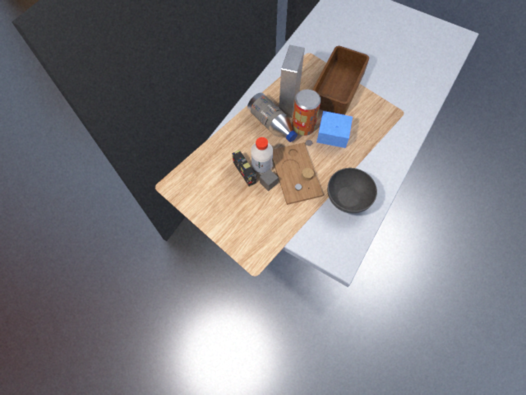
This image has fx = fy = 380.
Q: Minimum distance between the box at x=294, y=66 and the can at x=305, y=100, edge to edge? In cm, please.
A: 1.2 centimeters
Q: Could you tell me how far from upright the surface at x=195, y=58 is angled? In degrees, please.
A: 0°
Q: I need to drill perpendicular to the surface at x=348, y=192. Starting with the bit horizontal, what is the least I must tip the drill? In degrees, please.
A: 90°
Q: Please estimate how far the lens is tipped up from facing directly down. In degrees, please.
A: 26°
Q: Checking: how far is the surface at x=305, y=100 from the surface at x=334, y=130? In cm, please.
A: 11.8 centimeters
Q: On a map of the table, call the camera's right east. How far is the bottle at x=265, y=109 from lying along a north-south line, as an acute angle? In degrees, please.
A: 39°
